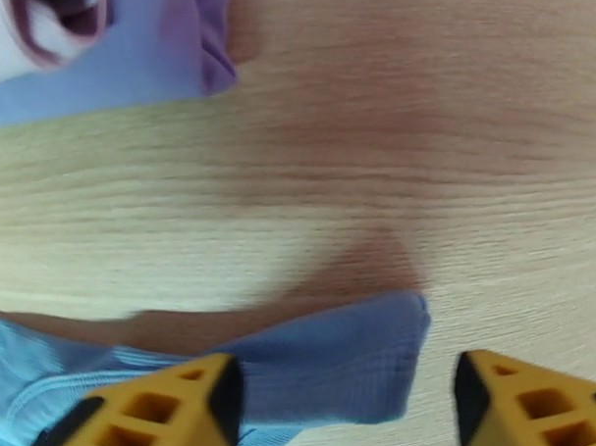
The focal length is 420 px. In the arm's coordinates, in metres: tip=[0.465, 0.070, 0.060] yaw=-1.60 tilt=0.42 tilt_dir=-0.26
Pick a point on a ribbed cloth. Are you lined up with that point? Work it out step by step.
Ribbed cloth: at (339, 366)
Where the gripper would land: (340, 321)
Gap right in the picture ≈ -0.002 m
Gap up in the picture ≈ -0.012 m
Picture right, in the arm's axes = (cos(yaw), sin(yaw)) = (cos(-1.60), sin(-1.60)) = (-0.029, -1.000)
Picture up, in the arm's axes = (-sin(yaw), cos(yaw)) = (1.000, -0.029)
Move = gap right × picture right + gap up × picture up = -0.002 × (-0.029, -1.000) + (-0.012) × (1.000, -0.029) = (-0.012, 0.002) m
Goal = tip + move = (0.465, 0.070) + (-0.012, 0.002) = (0.453, 0.072) m
Length of the move = √((-0.012)² + 0.002²) = 0.012 m
Lined up (within 0.02 m)? 0.012 < 0.02, so yes
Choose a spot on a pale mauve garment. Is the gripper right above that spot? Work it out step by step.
Pale mauve garment: at (20, 22)
Where the gripper would land: (340, 321)
Gap right in the picture ≈ -0.075 m
Gap up in the picture ≈ 0.084 m
Picture right, in the arm's axes = (cos(yaw), sin(yaw)) = (cos(-1.60), sin(-1.60)) = (-0.029, -1.000)
Picture up, in the arm's axes = (-sin(yaw), cos(yaw)) = (1.000, -0.029)
Move = gap right × picture right + gap up × picture up = -0.075 × (-0.029, -1.000) + 0.084 × (1.000, -0.029) = (0.086, 0.073) m
Goal = tip + move = (0.465, 0.070) + (0.086, 0.073) = (0.551, 0.143) m
Length of the move = √(0.086² + 0.073²) = 0.113 m
Lined up (within 0.02 m)? 0.113 ≥ 0.02, so no
